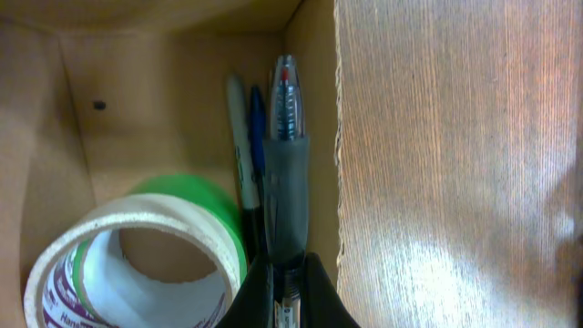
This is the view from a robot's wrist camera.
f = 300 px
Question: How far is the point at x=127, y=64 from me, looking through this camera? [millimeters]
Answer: 176 mm

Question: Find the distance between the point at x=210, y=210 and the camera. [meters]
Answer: 0.16 m

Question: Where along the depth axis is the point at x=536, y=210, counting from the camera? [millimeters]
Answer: 258 mm

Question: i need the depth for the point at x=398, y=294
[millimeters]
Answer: 252 mm

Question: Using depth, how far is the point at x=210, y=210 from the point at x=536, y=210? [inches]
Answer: 11 in

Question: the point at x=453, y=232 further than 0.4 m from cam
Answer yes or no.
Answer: no

